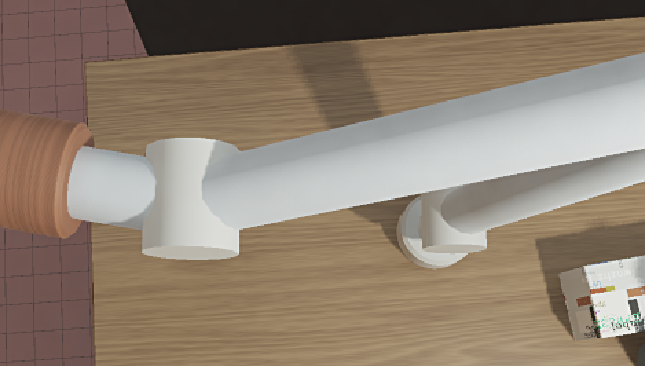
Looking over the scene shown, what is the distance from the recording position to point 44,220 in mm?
430

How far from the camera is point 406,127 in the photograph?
40.2 centimetres

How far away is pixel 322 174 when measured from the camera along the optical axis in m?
0.412

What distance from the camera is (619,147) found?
38.2cm

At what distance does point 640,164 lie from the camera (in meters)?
0.489

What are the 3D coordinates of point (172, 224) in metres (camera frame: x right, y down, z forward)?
(-0.085, 0.024, 0.428)

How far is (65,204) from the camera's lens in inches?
17.11

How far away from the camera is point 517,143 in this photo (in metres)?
0.384

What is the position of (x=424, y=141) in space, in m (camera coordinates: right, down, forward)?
(0.051, -0.021, 0.396)

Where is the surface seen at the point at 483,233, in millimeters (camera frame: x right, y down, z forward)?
(145, 46, 712)

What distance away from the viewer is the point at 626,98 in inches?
14.52

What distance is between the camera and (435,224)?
70.9cm
